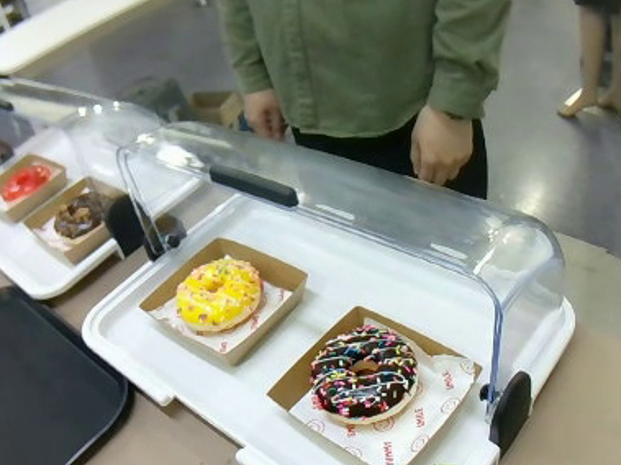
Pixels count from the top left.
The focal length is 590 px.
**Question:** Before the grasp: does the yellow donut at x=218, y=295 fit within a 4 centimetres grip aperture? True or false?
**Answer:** False.

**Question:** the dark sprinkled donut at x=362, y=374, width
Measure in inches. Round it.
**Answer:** Roughly 4 inches.

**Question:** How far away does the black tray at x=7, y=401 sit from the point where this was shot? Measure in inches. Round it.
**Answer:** Looks like 24 inches.

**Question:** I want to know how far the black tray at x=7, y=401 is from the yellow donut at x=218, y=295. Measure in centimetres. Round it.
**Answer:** ~28 centimetres

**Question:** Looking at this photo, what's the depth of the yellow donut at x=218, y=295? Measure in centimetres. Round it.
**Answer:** Close to 61 centimetres.

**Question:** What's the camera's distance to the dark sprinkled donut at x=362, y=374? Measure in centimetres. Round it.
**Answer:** About 50 centimetres from the camera.

